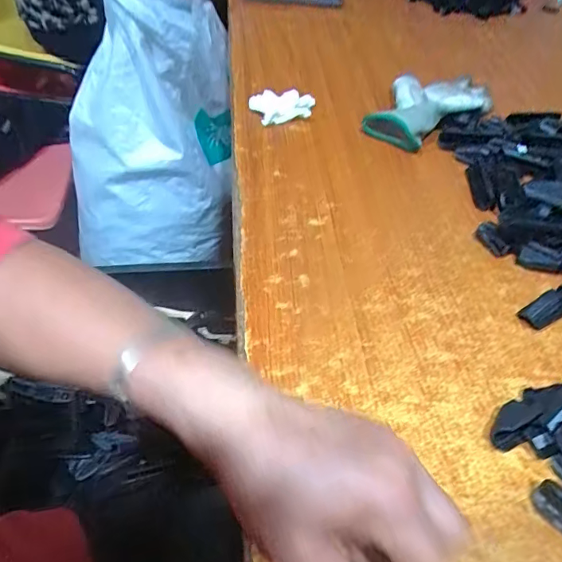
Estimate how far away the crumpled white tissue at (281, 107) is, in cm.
56.4
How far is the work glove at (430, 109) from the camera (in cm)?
59.1
